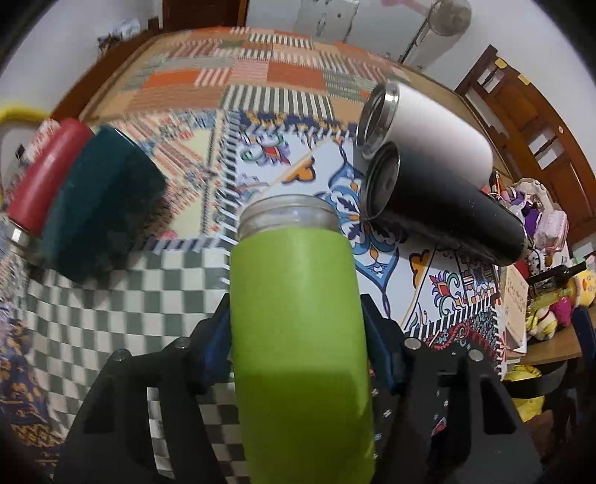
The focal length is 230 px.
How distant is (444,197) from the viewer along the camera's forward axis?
0.13 metres

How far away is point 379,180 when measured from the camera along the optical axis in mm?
162

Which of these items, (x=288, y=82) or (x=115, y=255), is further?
(x=288, y=82)

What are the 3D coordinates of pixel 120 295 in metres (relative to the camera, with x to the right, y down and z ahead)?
(-0.119, 0.037, 0.116)

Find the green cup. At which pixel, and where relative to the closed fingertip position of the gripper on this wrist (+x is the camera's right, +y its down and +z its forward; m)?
[298, 328], offset (0.000, -0.003, -0.052)

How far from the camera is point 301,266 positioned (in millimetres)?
85

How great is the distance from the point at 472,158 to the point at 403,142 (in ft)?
0.24

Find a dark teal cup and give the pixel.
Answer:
(101, 209)

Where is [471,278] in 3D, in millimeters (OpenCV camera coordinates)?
(177, 39, 184)

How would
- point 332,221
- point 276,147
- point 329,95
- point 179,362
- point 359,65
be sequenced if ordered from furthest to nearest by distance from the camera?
point 359,65 > point 329,95 > point 276,147 > point 332,221 > point 179,362

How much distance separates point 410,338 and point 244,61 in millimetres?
811

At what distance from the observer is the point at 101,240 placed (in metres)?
0.09

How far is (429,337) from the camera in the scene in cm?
14.9

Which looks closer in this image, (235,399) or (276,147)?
(235,399)

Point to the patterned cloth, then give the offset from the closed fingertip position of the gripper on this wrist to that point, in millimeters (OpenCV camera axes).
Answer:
(283, 164), offset (-12, -99, 55)

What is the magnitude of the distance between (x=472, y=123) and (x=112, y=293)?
148.6 centimetres

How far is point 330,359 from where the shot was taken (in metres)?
0.08

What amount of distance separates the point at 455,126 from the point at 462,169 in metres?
0.04

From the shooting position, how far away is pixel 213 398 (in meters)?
0.10

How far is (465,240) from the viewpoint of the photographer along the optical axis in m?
0.15
